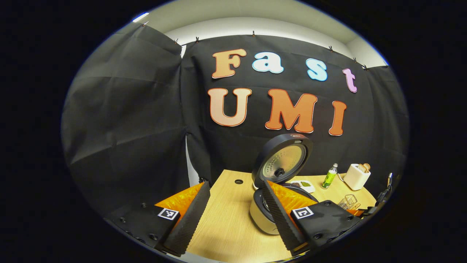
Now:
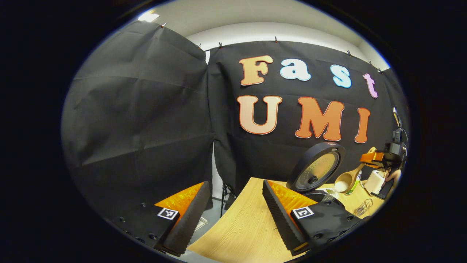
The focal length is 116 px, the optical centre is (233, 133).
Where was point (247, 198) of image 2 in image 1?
[219, 192]
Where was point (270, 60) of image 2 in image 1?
[244, 53]
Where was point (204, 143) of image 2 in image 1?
[175, 137]
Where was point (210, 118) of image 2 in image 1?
[182, 111]
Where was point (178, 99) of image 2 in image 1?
[149, 94]
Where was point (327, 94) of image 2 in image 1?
[299, 86]
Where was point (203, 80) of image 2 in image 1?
[175, 74]
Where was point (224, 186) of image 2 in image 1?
[200, 179]
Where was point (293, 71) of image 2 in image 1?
[266, 64]
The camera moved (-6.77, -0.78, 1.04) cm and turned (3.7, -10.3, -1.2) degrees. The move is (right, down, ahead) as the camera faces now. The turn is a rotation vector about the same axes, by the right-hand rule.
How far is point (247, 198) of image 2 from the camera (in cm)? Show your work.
Same point in image 1: (219, 192)
Lens distortion: too large to triangulate
Depth by eye ≈ 58.3 cm
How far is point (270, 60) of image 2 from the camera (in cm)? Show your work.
Same point in image 1: (244, 53)
Lens distortion: too large to triangulate
Depth by eye ≈ 73.5 cm
